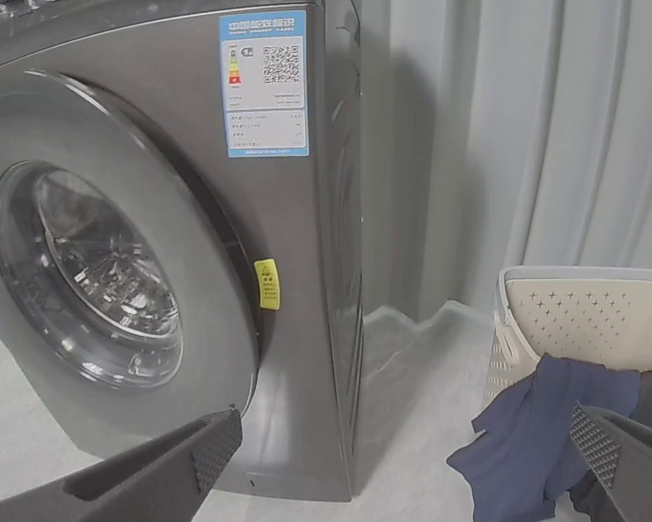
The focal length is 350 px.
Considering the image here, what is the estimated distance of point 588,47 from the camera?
58.3cm

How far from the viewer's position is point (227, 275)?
285 millimetres

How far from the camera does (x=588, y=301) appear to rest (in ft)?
1.88

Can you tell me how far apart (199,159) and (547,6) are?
74.9 centimetres

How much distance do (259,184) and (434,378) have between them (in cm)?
70.1

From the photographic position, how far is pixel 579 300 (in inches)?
22.70

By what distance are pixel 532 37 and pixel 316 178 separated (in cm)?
67.3

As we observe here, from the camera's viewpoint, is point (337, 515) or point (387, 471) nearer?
point (337, 515)

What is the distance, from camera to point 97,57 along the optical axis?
0.26 meters

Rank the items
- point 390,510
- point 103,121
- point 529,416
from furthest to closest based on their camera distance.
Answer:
point 390,510
point 529,416
point 103,121

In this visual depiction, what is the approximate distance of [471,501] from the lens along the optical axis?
1.771 ft

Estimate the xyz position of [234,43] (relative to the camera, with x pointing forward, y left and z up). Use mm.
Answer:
(238, 74, 159)

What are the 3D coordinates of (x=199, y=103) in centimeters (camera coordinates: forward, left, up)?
(26.5, 10.4, 12.2)

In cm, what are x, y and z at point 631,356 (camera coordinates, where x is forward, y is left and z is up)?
(57.3, -64.0, -22.2)

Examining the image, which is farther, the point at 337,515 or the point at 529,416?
the point at 337,515

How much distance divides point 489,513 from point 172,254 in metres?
0.57

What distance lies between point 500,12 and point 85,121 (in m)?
0.81

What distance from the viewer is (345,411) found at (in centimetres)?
47.7

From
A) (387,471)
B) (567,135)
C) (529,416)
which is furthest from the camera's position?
(567,135)

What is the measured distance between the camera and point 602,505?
387mm

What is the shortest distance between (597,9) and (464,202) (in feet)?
1.93

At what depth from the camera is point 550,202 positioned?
80.3 centimetres

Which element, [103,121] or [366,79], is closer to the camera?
[103,121]
